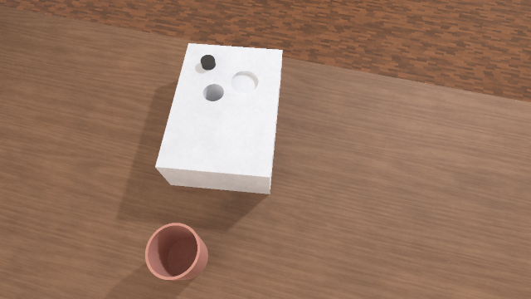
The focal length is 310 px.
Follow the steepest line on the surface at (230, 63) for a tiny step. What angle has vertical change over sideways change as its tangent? 0 deg
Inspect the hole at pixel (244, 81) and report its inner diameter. 4.0 cm
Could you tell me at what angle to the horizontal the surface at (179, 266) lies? 0 deg
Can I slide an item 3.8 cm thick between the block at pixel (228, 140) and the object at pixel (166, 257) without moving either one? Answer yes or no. Yes
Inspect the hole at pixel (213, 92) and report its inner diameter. 3.0 cm
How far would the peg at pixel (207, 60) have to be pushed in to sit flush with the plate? 1.0 cm
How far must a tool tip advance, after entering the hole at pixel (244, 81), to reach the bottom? 0.6 cm
